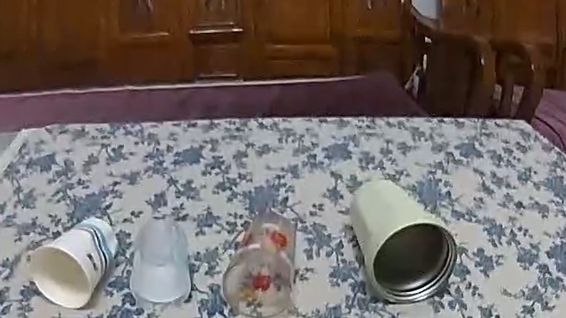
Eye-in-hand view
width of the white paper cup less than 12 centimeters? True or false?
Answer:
true
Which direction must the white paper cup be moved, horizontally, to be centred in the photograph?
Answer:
right
